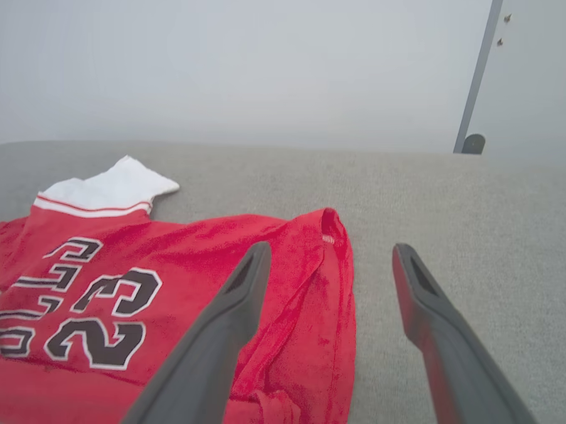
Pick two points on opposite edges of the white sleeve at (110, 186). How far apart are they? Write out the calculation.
Real span ≈ 16.1 cm
Edges: (40, 193), (172, 181)
Apparent span = √((172 − 40)² + (193 − 181)²) = 133 px
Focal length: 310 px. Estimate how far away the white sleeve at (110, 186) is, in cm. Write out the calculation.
Distance from the camera = focal length × real span ÷ apparent span = 310 × 16.1 ÷ 133 = 37.5 cm
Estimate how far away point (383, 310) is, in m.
0.262
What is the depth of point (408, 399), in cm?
21.6
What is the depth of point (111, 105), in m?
0.666
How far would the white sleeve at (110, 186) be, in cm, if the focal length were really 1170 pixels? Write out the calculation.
Distance from the camera = focal length × real span ÷ apparent span = 1170 × 16.1 ÷ 133 = 141.6 cm
